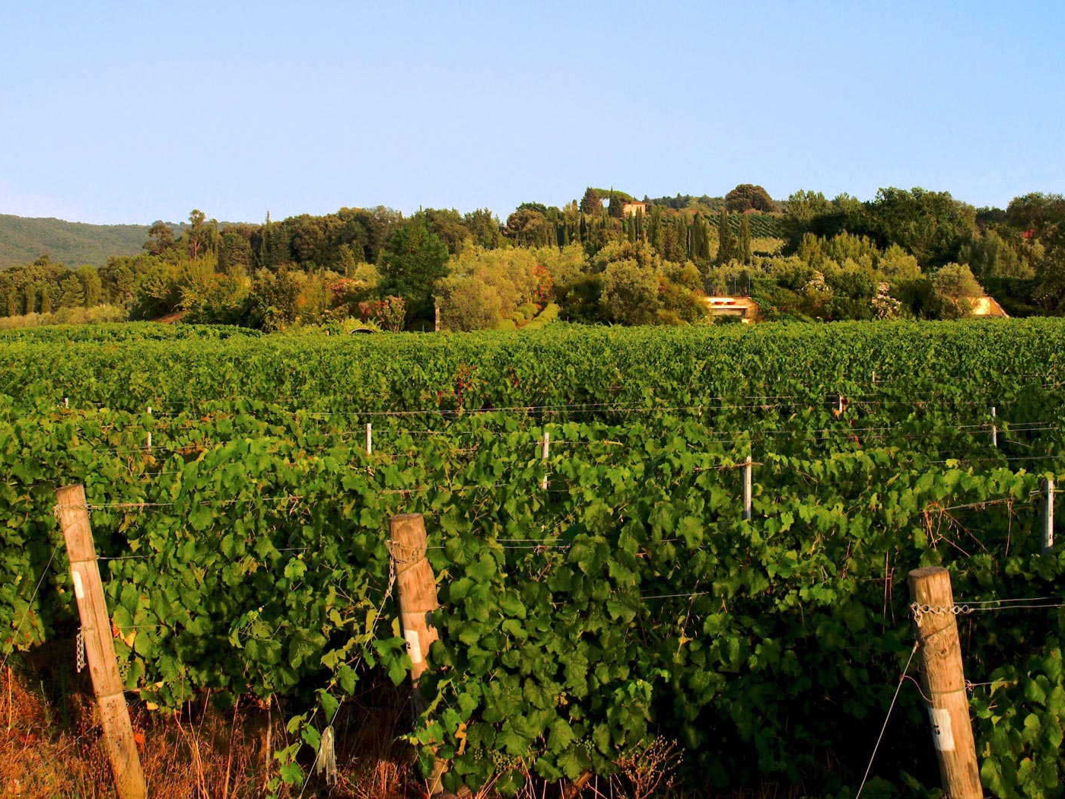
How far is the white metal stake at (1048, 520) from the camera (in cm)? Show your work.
Opposite edges: (1048, 478), (1047, 553)
Physical span ≈ 38.2 cm
Apparent span = sqrt((1048 - 1047)^2 + (553 - 478)^2) = 75 px
Focal length ≈ 950 px
Depth = focal length * physical span / apparent span = 950 * 38.2 / 75 = 483.9 cm
